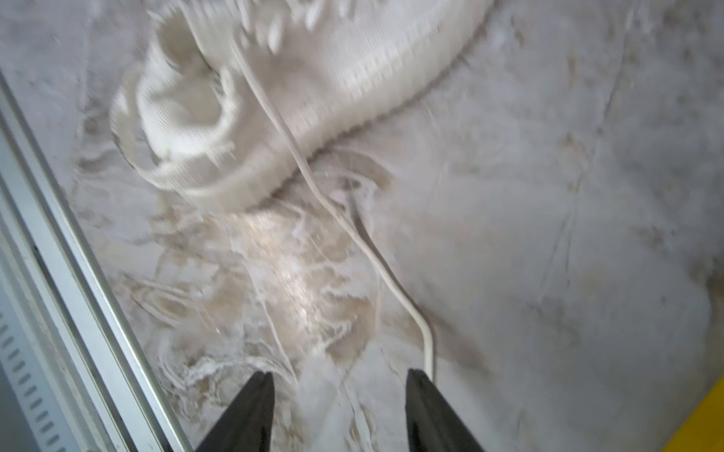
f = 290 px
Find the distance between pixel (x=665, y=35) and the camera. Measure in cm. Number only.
15.7
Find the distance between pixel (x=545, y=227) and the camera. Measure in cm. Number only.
16.7
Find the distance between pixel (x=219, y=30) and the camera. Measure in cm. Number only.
11.6
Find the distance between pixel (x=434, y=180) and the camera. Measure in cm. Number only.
17.4
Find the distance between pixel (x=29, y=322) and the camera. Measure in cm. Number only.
22.0
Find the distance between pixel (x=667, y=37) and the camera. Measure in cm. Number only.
15.7
